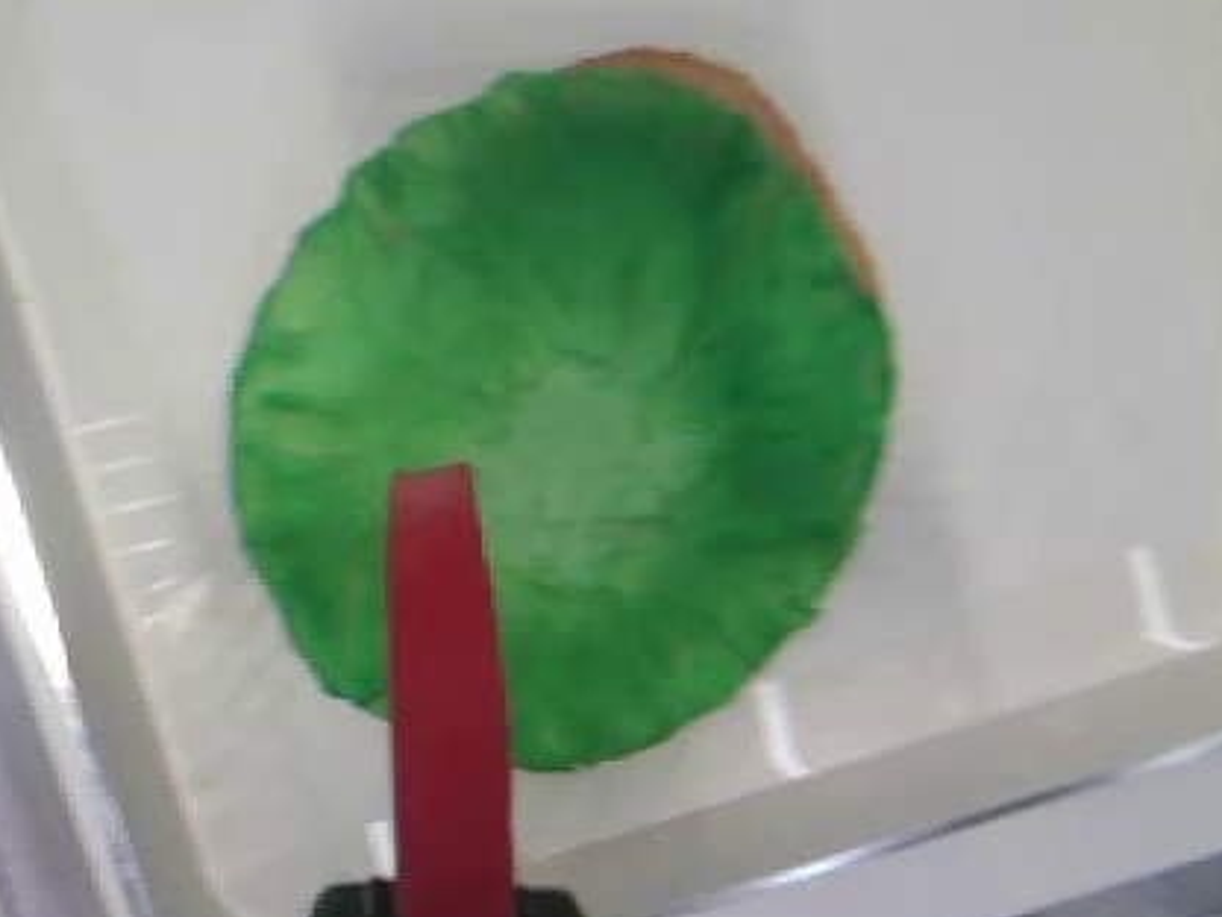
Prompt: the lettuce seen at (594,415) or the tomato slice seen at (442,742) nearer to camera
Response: That would be the tomato slice.

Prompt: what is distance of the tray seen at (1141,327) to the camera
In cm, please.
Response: Around 28.1cm.

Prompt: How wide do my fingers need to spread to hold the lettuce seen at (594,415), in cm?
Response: The lettuce seen at (594,415): about 11.9cm.

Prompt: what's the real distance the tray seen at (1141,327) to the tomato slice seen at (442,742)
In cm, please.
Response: Around 23.4cm.

